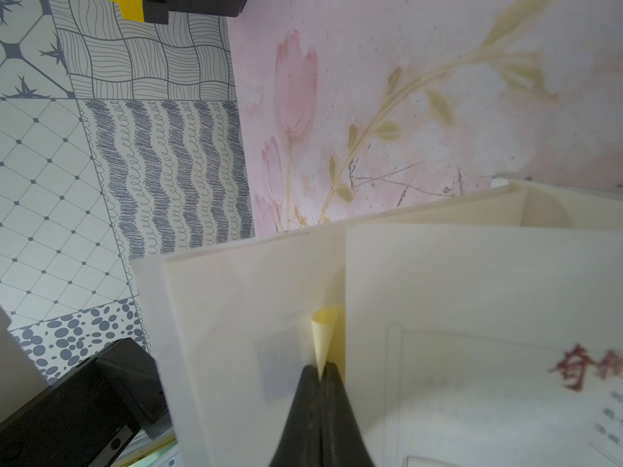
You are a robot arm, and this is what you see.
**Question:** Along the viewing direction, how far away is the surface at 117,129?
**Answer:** 18.5 inches.

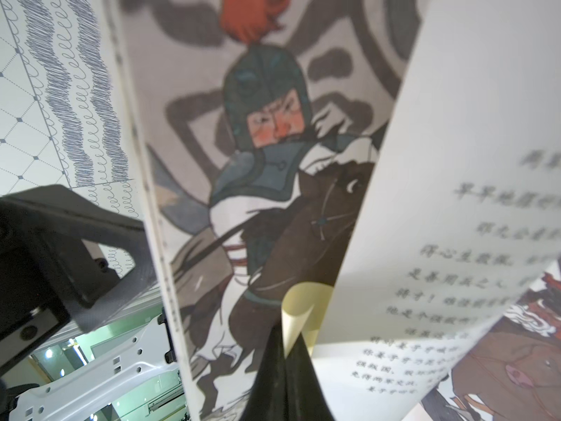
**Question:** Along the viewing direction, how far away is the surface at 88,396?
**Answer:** 11.3 inches.

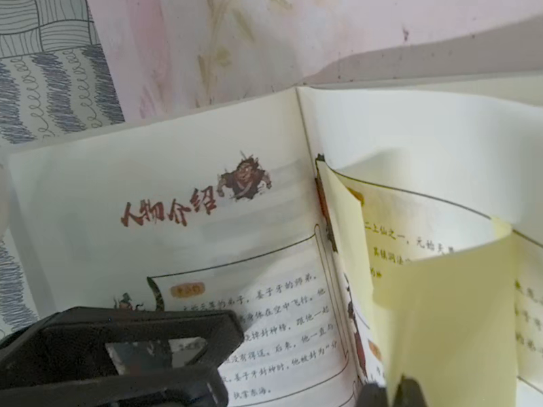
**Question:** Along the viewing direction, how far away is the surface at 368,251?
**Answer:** 7.6 inches.

